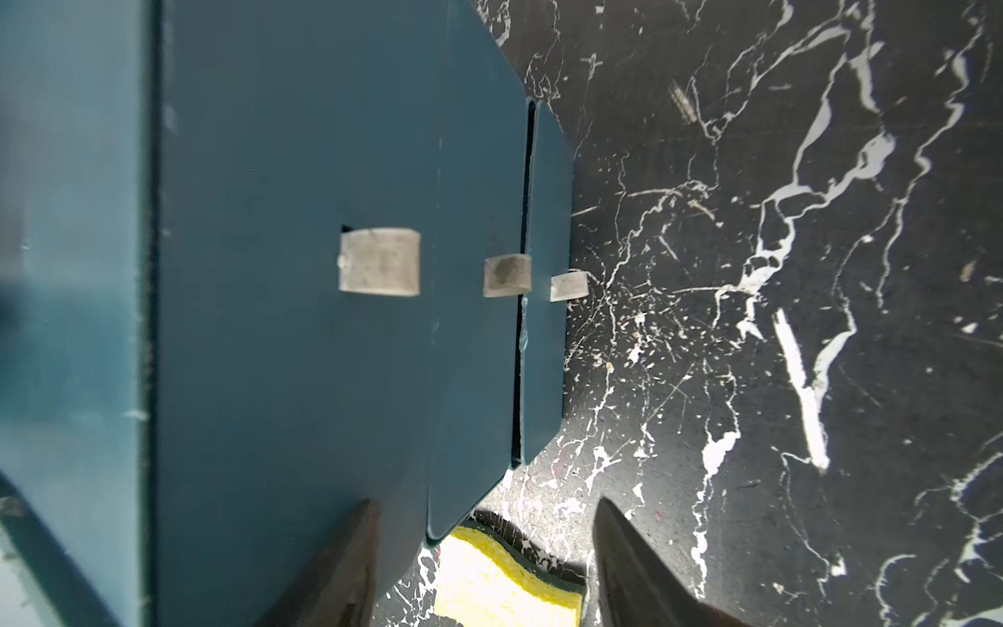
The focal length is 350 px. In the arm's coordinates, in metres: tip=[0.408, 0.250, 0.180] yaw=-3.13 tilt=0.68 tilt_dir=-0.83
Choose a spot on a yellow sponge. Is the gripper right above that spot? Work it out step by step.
Yellow sponge: at (492, 591)
Going straight down, the gripper lands at: (603, 404)
Offset right in the picture ≈ -0.074 m
Offset up in the picture ≈ -0.131 m
Picture right, in the arm's axes = (cos(yaw), sin(yaw)) = (cos(-3.13), sin(-3.13)) = (-1.000, -0.012)
Picture up, in the arm's axes = (-sin(yaw), cos(yaw)) = (0.012, -1.000)
Move = offset right × picture right + offset up × picture up = -0.074 × (-1.000, -0.012) + (-0.131) × (0.012, -1.000) = (0.072, 0.132) m
Target = tip + move = (0.408, 0.250) + (0.072, 0.132) = (0.480, 0.382) m
Distance to move = √(0.072² + 0.132²) = 0.150 m
Lined up (within 0.02 m)? 0.150 ≥ 0.02, so no
